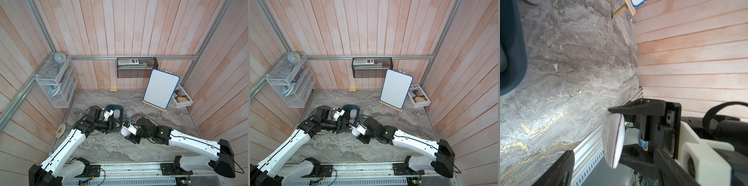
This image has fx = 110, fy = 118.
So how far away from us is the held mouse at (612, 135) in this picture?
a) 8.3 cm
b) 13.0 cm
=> b) 13.0 cm
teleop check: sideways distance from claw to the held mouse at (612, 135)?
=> 0.2 cm to the left.
